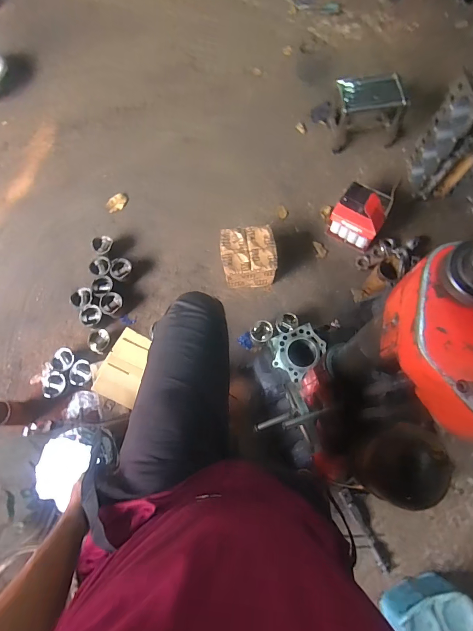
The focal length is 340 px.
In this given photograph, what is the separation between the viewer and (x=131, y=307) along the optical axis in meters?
1.463

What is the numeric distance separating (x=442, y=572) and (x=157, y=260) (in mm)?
1579

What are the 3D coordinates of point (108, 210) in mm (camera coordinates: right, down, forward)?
(-617, -504, 1625)

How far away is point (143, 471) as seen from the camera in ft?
1.462

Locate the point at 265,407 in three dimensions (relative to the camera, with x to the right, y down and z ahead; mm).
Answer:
(108, 338, 1246)

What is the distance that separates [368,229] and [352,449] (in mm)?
981

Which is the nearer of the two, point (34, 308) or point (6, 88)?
point (34, 308)

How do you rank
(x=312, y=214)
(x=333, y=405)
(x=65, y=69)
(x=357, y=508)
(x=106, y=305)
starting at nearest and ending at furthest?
(x=333, y=405)
(x=357, y=508)
(x=106, y=305)
(x=312, y=214)
(x=65, y=69)

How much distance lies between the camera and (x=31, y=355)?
1.450 m

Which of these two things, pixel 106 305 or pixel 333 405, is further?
pixel 106 305

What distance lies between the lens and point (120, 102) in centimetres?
184.4

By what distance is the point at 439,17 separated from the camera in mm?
1895

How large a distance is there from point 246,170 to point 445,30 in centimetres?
143.5

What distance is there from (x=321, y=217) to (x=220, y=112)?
0.856 meters

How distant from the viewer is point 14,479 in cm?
101.0

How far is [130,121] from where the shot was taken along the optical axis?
1.813m

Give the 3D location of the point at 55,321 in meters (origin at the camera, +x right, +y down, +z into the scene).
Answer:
(-0.785, 0.027, 1.466)

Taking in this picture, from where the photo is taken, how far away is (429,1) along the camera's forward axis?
1868 mm

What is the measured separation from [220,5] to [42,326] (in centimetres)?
209.9

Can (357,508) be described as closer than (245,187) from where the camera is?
Yes

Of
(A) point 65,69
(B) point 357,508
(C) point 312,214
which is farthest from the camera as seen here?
(A) point 65,69

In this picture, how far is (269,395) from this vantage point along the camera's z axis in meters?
1.246

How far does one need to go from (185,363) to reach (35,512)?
94.6 centimetres
